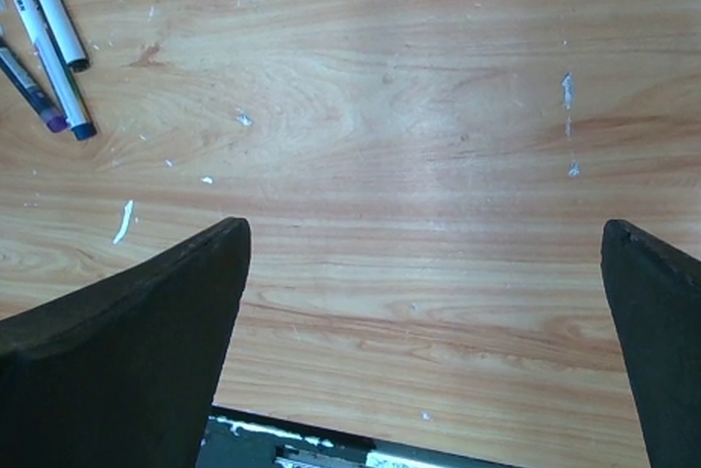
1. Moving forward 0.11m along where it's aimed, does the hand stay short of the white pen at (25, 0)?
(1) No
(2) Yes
2
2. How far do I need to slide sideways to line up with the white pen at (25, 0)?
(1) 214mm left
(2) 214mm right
1
